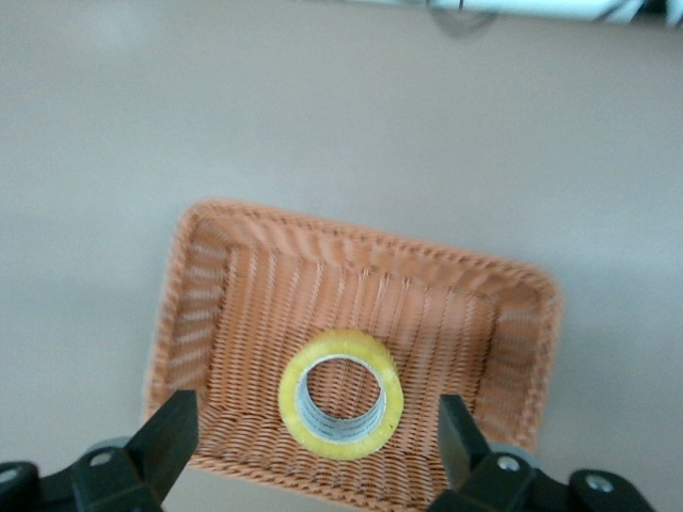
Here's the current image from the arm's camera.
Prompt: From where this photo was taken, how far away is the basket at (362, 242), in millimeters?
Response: 366mm

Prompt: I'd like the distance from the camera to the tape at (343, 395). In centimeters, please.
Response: 43.0cm

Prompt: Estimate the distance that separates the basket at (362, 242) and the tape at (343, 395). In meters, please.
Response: 0.169m

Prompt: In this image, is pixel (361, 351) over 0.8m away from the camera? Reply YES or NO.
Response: NO

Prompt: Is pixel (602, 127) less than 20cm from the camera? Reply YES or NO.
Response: NO

